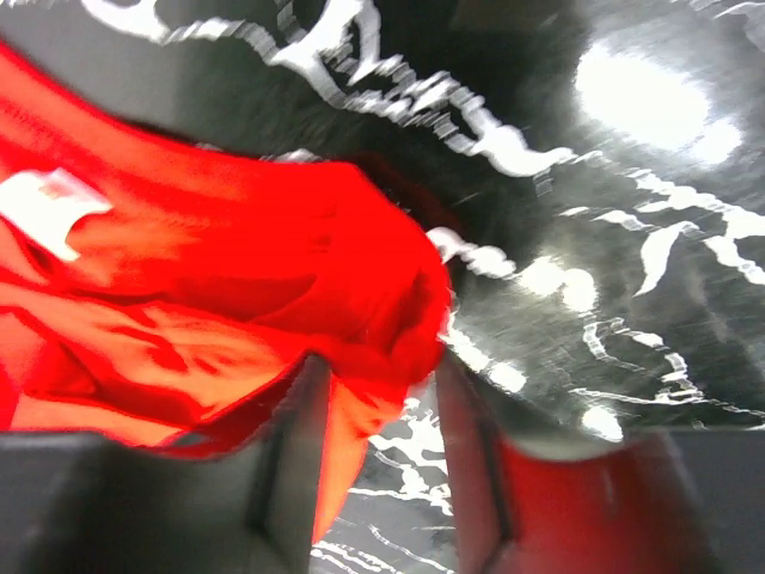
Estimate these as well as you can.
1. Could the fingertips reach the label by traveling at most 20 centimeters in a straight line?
yes
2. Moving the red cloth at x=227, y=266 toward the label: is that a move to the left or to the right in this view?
left
